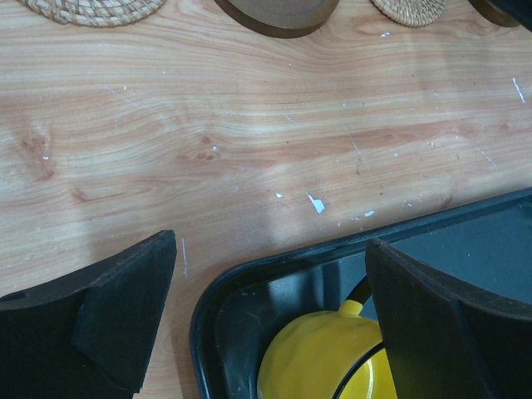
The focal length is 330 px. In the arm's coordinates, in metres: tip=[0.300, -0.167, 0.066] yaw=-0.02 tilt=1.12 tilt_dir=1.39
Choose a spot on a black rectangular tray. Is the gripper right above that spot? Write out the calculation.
Black rectangular tray: at (477, 241)
Spot straight below the gripper: (242, 250)
Offset right in the image ≈ 0.197 m
Offset up in the image ≈ 0.016 m
Image right, in the arm's axes = (cos(yaw), sin(yaw)) = (cos(-0.02), sin(-0.02)) = (1.000, -0.020)
Image up, in the arm's axes = (-sin(yaw), cos(yaw)) = (0.020, 1.000)
Move = offset right * image right + offset up * image up = 0.197 * (1.000, -0.020) + 0.016 * (0.020, 1.000) = (0.197, 0.012) m
Goal = tip + move = (0.300, -0.167) + (0.197, 0.012) = (0.497, -0.155) m
Distance to move = sqrt(0.197^2 + 0.012^2) = 0.197 m
Lined up (within 0.02 m)? 0.197 >= 0.02, so no
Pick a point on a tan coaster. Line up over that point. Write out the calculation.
Tan coaster: at (87, 12)
Spot straight below the gripper: (242, 250)
Offset right in the image ≈ -0.102 m
Offset up in the image ≈ 0.133 m
Image right, in the arm's axes = (cos(yaw), sin(yaw)) = (cos(-0.02), sin(-0.02)) = (1.000, -0.020)
Image up, in the arm's axes = (-sin(yaw), cos(yaw)) = (0.020, 1.000)
Move = offset right * image right + offset up * image up = -0.102 * (1.000, -0.020) + 0.133 * (0.020, 1.000) = (-0.099, 0.135) m
Goal = tip + move = (0.300, -0.167) + (-0.099, 0.135) = (0.201, -0.032) m
Distance to move = sqrt((-0.099)^2 + 0.135^2) = 0.167 m
Lined up before the move (within 0.02 m)? 0.167 >= 0.02, so no
